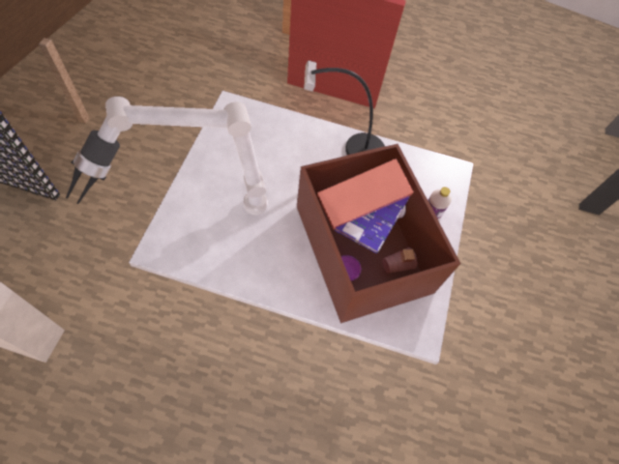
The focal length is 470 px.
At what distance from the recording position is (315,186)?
1.416 metres

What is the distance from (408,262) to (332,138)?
0.534 m

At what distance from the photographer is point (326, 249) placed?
1278 millimetres

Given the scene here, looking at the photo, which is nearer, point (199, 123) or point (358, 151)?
point (199, 123)

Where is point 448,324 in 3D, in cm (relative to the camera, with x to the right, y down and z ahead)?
(67.0, 44.6, 229.0)

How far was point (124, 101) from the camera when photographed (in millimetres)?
1144

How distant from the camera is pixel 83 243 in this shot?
7.678ft

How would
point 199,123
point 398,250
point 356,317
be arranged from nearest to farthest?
point 199,123 → point 356,317 → point 398,250

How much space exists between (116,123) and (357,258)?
75.9 cm

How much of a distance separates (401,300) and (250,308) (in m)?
1.071

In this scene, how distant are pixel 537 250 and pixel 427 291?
1457 millimetres

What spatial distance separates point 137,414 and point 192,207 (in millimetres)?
1055

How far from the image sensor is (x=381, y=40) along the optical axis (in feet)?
8.096

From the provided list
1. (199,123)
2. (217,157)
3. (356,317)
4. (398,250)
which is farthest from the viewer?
(217,157)

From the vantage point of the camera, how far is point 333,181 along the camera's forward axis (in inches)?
56.11

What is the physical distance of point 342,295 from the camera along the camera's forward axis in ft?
4.052

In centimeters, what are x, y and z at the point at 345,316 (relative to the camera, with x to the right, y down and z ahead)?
(9.9, 23.0, 129.0)

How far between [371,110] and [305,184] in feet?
1.117

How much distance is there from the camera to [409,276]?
1184 millimetres

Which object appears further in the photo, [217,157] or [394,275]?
[217,157]

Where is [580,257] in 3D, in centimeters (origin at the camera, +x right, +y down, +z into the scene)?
(144.2, 13.6, 252.1)

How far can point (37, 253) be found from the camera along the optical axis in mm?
2296

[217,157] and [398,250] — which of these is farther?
[217,157]
